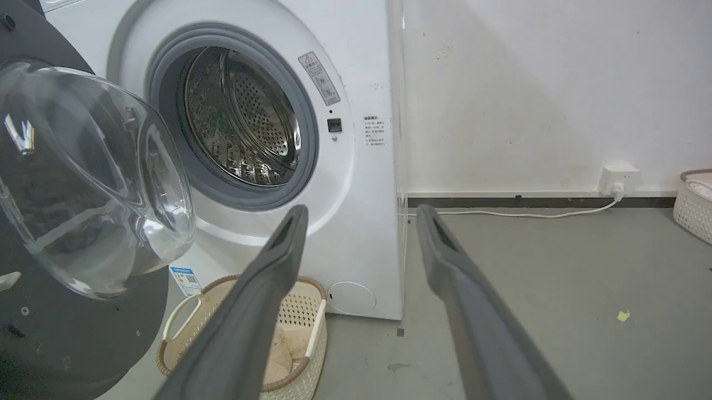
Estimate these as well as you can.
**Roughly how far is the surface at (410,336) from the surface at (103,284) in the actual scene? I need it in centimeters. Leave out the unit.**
57.1

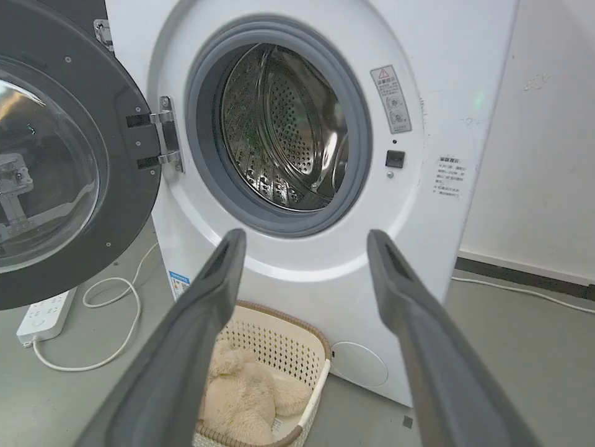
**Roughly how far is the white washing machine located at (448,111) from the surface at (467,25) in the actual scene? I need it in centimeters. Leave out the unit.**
8.2

